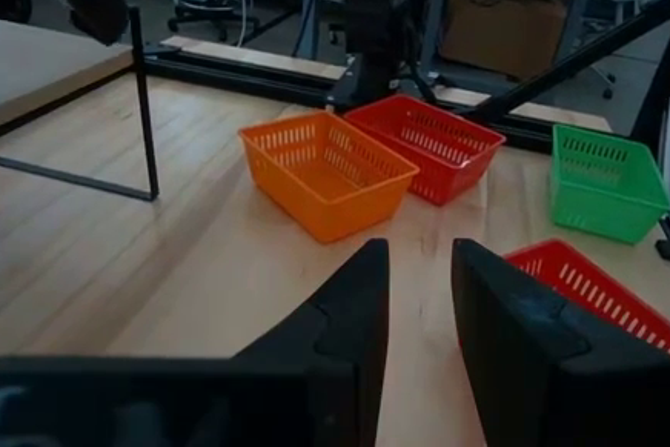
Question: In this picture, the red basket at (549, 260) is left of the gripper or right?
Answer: right

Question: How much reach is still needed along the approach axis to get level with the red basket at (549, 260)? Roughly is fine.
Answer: 27 cm

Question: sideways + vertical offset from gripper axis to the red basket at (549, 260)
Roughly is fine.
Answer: right: 13 cm, down: 15 cm

